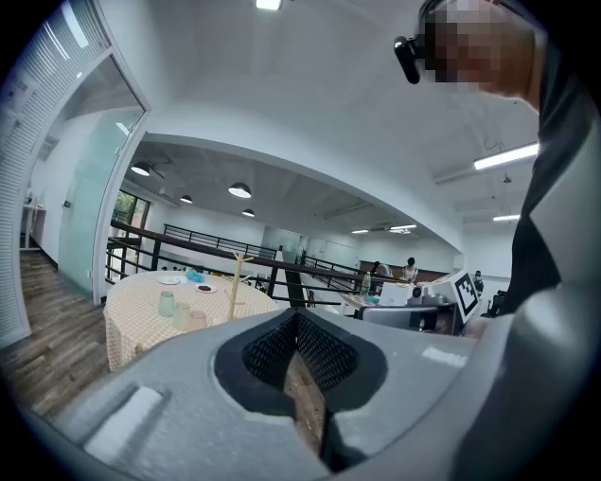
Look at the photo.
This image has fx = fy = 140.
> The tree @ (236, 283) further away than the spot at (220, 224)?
no
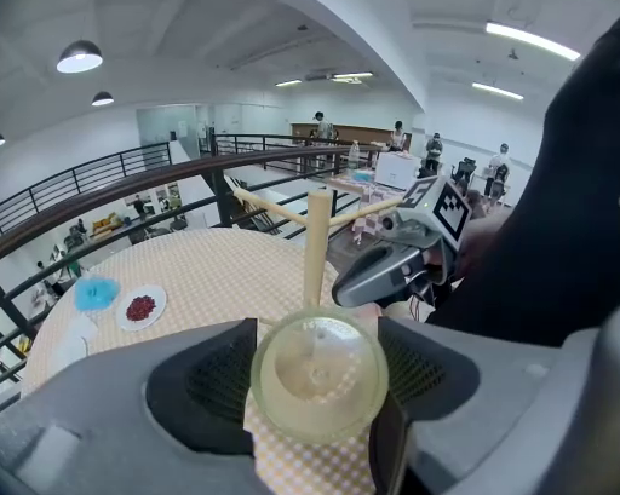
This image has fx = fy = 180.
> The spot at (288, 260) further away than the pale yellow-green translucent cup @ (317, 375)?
yes
